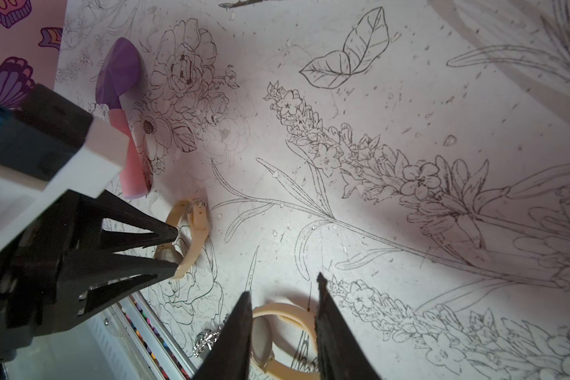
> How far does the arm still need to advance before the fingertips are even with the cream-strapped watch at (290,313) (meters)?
0.044 meters
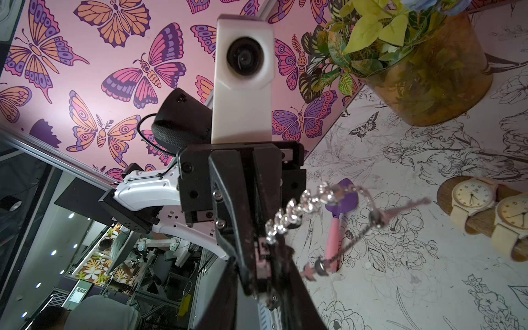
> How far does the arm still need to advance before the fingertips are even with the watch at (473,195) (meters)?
0.103 meters
